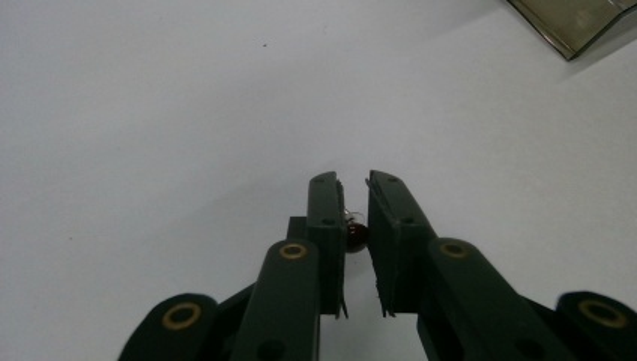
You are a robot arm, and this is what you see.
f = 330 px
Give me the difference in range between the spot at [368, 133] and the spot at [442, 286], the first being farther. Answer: 9.3 centimetres
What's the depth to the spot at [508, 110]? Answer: 16.1 centimetres
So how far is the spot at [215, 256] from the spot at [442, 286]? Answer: 9.3 centimetres
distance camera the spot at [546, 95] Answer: 16.6 centimetres
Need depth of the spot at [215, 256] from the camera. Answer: 12.8 centimetres
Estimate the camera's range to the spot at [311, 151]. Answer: 14.8 centimetres
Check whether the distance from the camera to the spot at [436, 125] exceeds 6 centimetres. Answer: Yes
